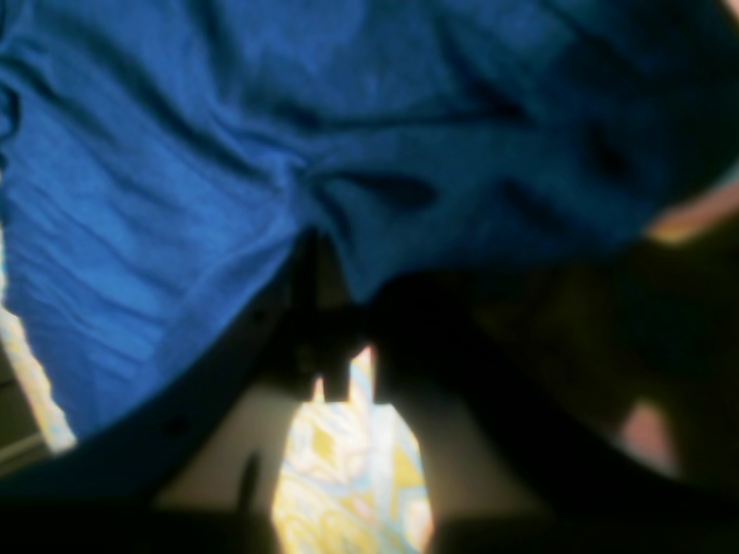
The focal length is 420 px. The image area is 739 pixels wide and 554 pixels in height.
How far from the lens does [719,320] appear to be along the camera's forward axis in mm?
82

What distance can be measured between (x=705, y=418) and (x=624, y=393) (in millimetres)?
14

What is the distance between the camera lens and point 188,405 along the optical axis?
61mm

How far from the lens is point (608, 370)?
0.09 metres

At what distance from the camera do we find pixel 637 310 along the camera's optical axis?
0.09m

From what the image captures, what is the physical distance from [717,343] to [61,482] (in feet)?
0.36

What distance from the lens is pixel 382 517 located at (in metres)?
0.16

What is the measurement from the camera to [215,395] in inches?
2.47

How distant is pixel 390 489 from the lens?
15.2 centimetres

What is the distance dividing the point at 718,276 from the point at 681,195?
0.02 metres

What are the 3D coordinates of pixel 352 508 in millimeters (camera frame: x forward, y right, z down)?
(172, -7, 95)

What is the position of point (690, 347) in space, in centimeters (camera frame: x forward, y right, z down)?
(8.6, 6.4, 1.4)

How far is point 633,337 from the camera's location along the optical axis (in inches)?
3.49

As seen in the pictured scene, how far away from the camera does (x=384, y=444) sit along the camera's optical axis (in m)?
0.15

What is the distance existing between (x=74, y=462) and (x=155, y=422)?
0.033ft

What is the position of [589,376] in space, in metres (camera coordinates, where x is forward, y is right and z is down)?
(0.093, 0.047, 0.022)

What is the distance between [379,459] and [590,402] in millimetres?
81
